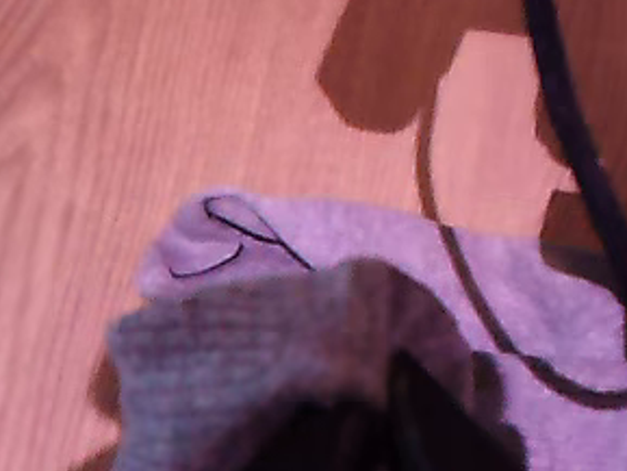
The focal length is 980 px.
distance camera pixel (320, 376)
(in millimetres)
around 116 mm
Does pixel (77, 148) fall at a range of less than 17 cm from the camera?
no
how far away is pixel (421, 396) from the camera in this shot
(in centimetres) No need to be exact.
around 12 cm
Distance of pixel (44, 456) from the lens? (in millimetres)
around 260 mm
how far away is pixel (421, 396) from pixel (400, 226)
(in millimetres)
around 145 mm
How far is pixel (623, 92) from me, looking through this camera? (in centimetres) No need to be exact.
around 27 cm
